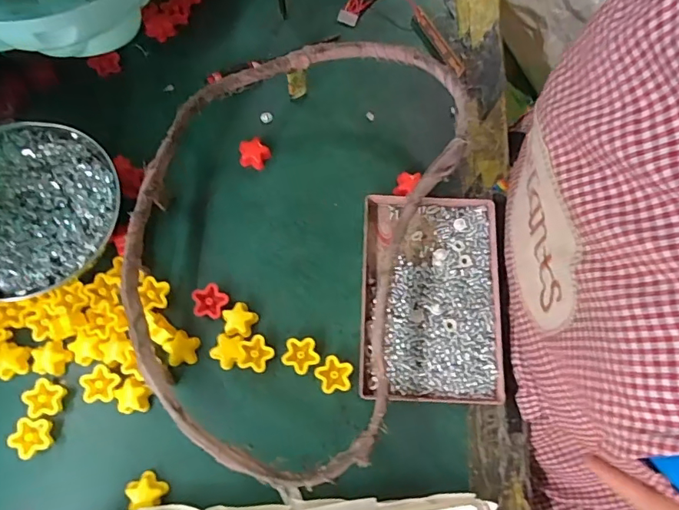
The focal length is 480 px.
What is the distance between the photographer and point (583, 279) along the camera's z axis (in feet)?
0.730

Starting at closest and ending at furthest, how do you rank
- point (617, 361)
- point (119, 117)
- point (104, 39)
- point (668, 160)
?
point (668, 160) → point (617, 361) → point (104, 39) → point (119, 117)

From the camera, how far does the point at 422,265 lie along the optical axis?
1.279 feet

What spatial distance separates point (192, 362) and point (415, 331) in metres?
0.173

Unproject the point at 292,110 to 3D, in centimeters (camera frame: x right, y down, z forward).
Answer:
(-4.2, -12.9, 42.8)

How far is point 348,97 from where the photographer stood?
43.5cm

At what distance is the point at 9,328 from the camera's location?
360mm

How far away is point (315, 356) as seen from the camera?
36.1cm

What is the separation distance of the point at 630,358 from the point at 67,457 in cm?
37.1

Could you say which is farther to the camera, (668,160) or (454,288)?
(454,288)

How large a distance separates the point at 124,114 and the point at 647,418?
43.0cm

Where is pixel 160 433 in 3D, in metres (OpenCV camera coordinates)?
(-0.133, 0.133, 0.356)

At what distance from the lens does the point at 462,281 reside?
1.252 feet

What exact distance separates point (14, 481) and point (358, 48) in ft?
1.372

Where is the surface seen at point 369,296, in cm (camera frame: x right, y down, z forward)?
(2.3, 3.3, 38.0)

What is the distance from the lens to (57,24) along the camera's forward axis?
0.937 feet

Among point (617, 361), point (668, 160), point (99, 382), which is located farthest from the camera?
point (99, 382)

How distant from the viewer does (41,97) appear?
0.413m

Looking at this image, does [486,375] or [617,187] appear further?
[486,375]

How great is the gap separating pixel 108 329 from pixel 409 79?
0.330 meters

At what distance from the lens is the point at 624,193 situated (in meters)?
0.198

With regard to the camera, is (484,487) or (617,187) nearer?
(617,187)

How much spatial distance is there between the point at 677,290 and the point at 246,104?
34.9 cm
